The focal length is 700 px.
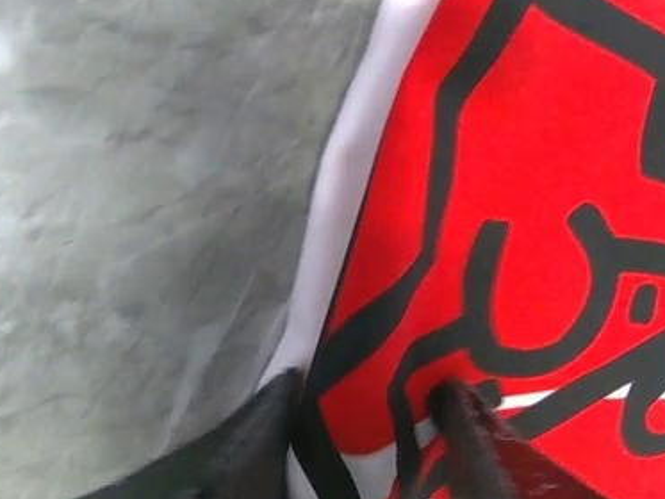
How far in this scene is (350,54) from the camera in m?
0.14

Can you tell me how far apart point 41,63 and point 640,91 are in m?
0.12

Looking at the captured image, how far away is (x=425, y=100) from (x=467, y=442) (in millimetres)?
68

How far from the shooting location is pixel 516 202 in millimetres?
144

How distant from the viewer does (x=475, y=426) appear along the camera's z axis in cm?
10.9

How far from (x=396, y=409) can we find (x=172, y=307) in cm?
5.1

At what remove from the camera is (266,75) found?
139 mm

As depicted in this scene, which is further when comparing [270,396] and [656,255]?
[656,255]

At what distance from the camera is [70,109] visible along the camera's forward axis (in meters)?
0.13

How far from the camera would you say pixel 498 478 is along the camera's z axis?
0.09 metres

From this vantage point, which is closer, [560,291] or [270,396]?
[270,396]

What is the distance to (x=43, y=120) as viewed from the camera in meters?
0.13

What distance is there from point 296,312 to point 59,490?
6.2 cm

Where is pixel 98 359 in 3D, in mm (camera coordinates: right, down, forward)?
(-47, 22, 143)

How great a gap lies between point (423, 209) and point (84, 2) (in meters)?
0.07

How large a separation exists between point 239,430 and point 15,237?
5.7 centimetres

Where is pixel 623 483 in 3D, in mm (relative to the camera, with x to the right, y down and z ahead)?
(74, 60, 167)

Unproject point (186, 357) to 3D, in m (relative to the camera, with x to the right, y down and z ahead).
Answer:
(-0.031, 0.023, 0.150)

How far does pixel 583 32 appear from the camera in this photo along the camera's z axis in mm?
143

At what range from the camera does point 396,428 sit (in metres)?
0.14
